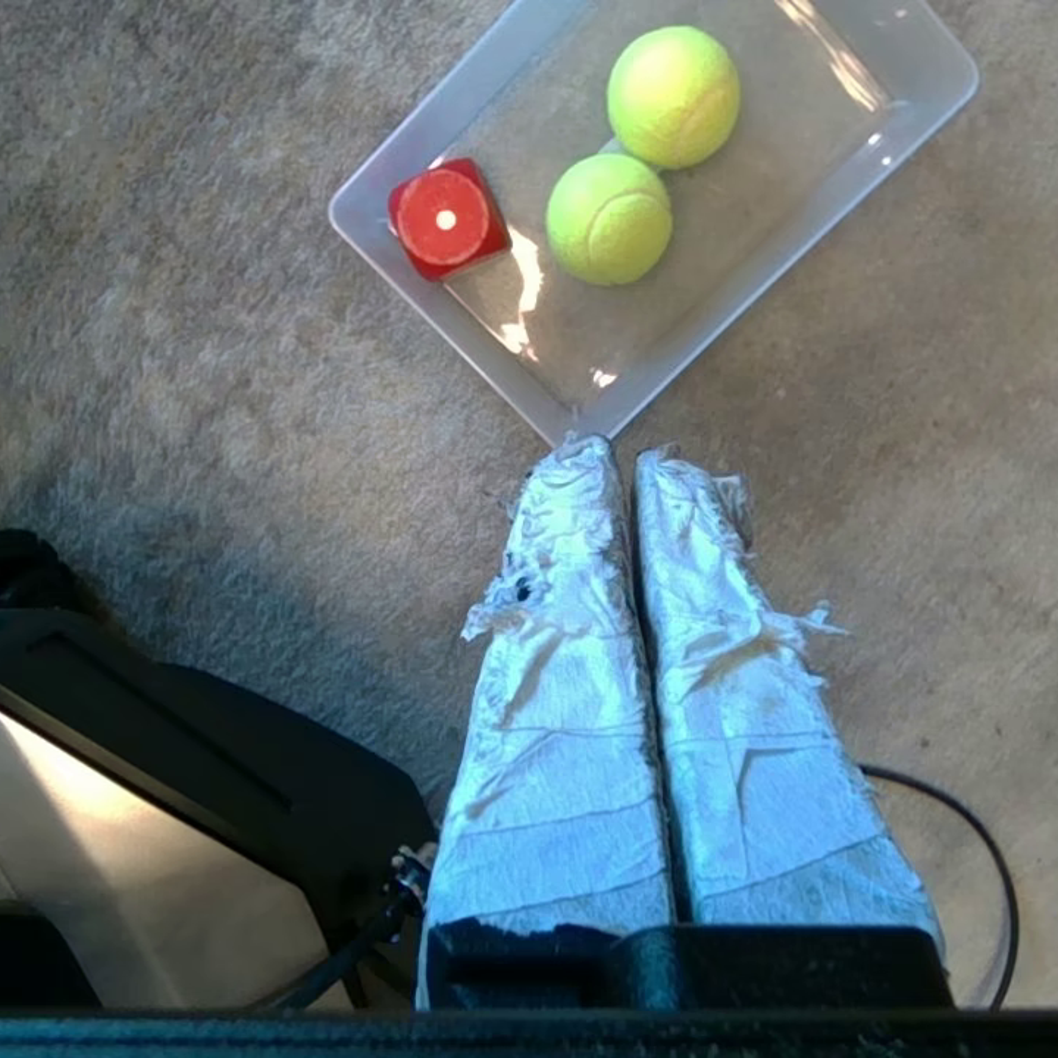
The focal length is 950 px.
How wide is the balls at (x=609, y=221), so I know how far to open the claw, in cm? 6.1 centimetres
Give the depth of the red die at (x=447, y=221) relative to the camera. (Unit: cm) 47.5 centimetres
